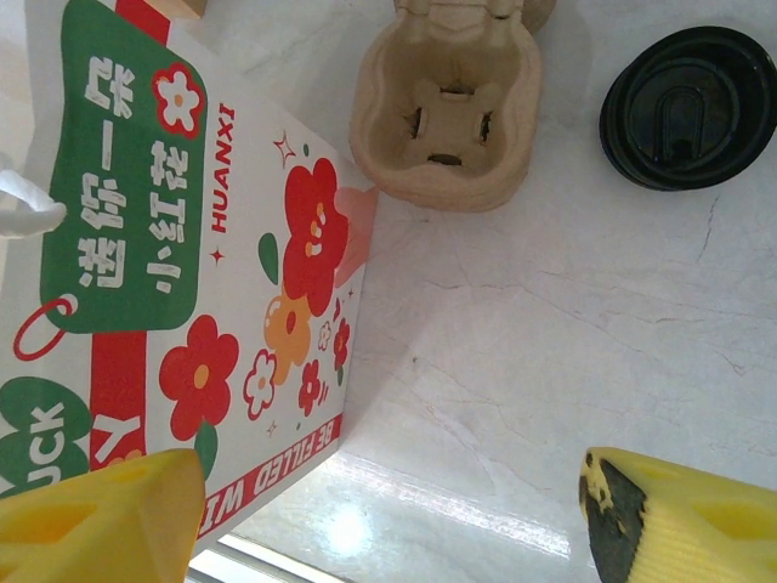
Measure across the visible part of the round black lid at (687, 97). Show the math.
Physical size ≈ 9.0 cm
Opposite edges: (687, 29), (687, 190)
Size in pixels = 190 - 29 = 161 px
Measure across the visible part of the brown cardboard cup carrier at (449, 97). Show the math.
Physical size ≈ 10.6 cm
Opposite edges: (356, 84), (537, 111)
Size in pixels = sqrt((537 - 356)^2 + (111 - 84)^2) = 183 px
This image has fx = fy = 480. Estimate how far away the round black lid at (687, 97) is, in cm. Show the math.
Distance = focal length * physical size / size in pixels = 480 * 9.0 / 161 = 26.8 cm
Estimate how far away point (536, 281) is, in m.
0.336
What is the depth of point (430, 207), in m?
0.308
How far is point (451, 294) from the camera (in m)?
0.352
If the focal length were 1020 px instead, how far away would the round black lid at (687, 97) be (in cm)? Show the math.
Distance = focal length * physical size / size in pixels = 1020 * 9.0 / 161 = 57.0 cm
